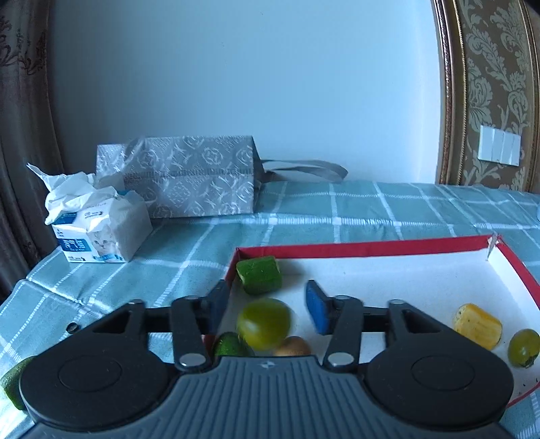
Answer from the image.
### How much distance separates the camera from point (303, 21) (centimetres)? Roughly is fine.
47 centimetres.

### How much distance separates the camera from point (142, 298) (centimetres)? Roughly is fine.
24 centimetres.

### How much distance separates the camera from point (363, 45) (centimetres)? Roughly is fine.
47 centimetres.

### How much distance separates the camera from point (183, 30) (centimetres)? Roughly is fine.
51 centimetres.

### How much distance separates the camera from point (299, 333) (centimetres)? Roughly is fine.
19 centimetres.

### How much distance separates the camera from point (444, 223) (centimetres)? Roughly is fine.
32 centimetres.

